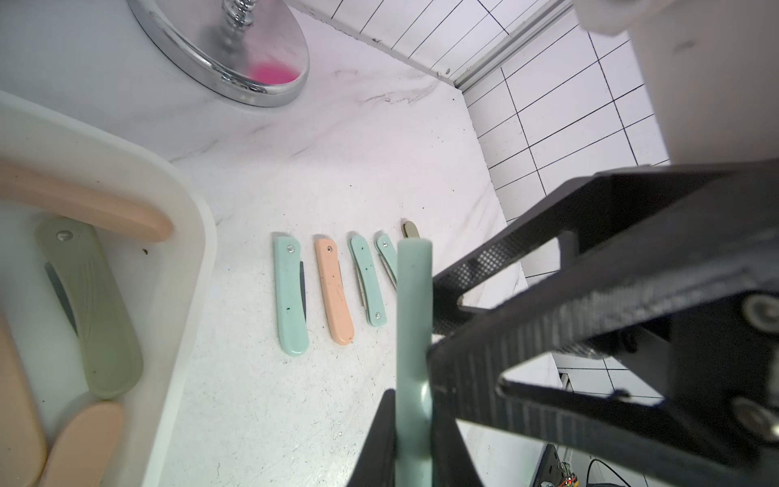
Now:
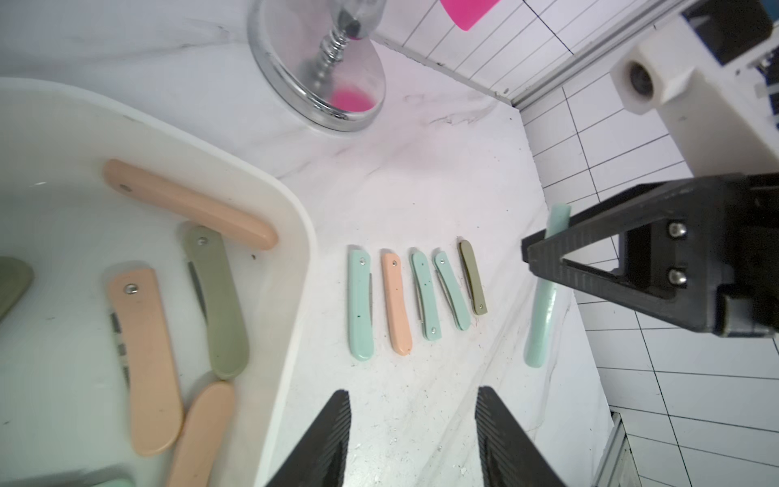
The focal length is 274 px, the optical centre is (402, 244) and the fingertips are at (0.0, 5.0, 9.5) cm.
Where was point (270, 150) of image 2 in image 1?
[164, 126]
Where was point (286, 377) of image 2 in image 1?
[172, 398]
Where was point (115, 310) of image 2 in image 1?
out of view
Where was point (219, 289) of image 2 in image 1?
[93, 294]
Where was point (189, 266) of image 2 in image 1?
[46, 268]
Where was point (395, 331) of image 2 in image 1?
[333, 321]
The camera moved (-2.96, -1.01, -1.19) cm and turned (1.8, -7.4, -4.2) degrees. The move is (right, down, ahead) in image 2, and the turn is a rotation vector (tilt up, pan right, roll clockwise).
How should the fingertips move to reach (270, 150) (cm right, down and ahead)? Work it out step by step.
Match in image 1: (164, 126)
Lens distortion: small
Corrected for the turn = (164, 126) rotated by (-1.8, 7.4, 4.2) degrees = (230, 132)
Disparity in x = 230 - 270 = -40 px
Pixels from centre = 230 - 402 = -172 px
Depth = (focal length · move right - pixels from centre · move ahead) / disparity = (274 · (-2.96) - (-172) · (-1.19)) / (-40) = (-811.04 - 204.68) / (-40) = -1015.72 / (-40) = 25.4 cm
Right of the camera ≈ -12.3 cm
Down from the camera ≈ -8.2 cm
From the fingertips = (right, down, depth) - fingertips = (-12.3, -8.2, 25.4) - (0.0, 5.0, 9.5) = (-12.3, -13.2, 15.9) cm
Would closing now pinch that exact spot? no
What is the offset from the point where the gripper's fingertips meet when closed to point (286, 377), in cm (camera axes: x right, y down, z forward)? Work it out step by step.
Match in image 1: (172, 398)
Lens distortion: small
Corrected for the turn = (172, 398) rotated by (-1.8, 7.4, 4.2) degrees = (214, 380)
Disparity in x = 214 - 286 = -72 px
Pixels from centre = 214 - 402 = -188 px
Depth = (focal length · move right - pixels from centre · move ahead) / disparity = (274 · (-2.96) - (-188) · (-1.19)) / (-72) = (-811.04 - 223.72) / (-72) = -1034.76 / (-72) = 14.4 cm
Right of the camera ≈ -6.1 cm
Down from the camera ≈ 6.6 cm
From the fingertips = (right, down, depth) - fingertips = (-6.1, 6.6, 14.4) - (0.0, 5.0, 9.5) = (-6.1, 1.6, 4.9) cm
Would closing now pinch that exact spot? no
